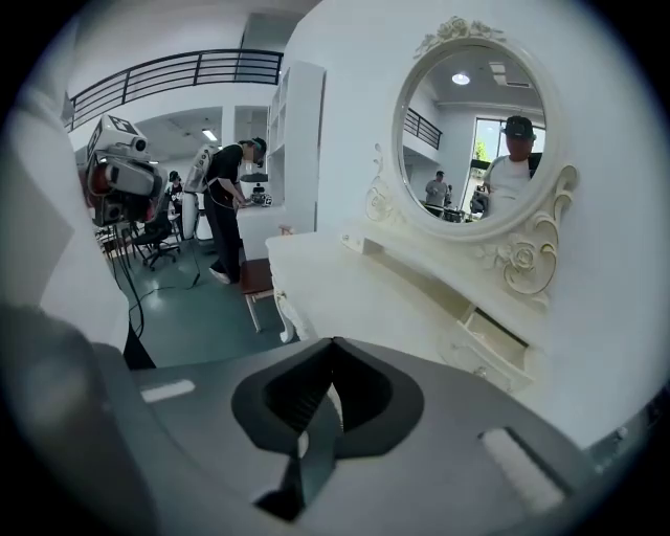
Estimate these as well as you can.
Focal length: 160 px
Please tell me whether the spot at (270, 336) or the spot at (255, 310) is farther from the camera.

The spot at (255, 310).

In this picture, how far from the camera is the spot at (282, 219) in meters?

1.160 metres.

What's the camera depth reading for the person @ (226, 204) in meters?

1.137 metres.

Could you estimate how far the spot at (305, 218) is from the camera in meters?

1.246 metres.

